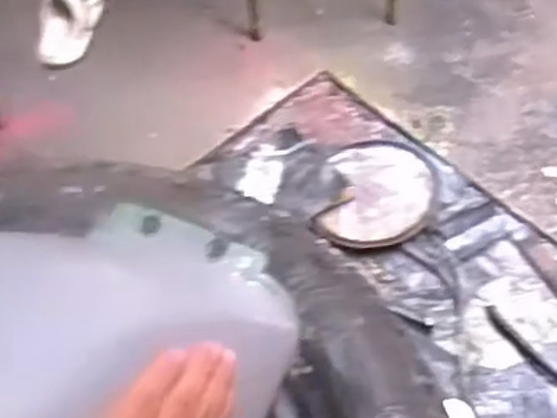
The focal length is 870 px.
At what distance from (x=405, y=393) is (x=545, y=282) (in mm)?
342

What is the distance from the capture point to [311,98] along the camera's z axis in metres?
1.09

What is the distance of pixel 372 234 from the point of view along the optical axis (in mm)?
955

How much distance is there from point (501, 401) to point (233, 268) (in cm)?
34.0

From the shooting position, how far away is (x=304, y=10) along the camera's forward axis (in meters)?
2.12

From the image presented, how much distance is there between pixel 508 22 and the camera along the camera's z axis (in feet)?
7.07

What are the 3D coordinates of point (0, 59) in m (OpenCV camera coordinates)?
(-0.736, -0.401, 2.410)

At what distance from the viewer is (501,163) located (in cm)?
188.5

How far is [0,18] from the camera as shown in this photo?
2.37m

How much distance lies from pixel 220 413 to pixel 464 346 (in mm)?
413

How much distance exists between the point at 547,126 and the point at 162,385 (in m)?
1.62

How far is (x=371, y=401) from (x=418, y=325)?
0.29 meters

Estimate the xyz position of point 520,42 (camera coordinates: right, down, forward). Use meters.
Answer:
(0.606, -0.417, 2.114)

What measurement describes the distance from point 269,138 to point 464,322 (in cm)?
33.4

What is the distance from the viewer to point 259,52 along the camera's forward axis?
6.934ft

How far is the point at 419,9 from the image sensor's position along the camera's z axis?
220.3 centimetres

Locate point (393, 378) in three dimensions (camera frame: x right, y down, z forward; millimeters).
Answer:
(83, 122, 620)

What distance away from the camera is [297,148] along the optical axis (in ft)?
3.40
